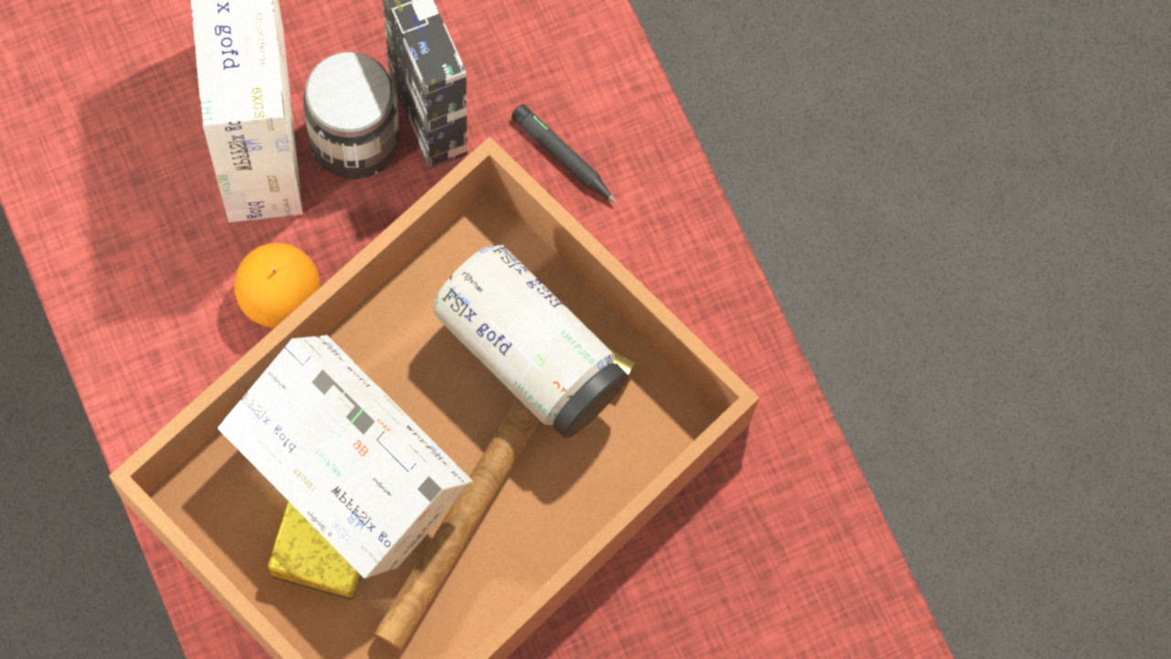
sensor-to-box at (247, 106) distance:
1.91 m.
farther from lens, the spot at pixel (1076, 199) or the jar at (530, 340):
The spot at pixel (1076, 199).
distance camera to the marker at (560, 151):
2.11 m.
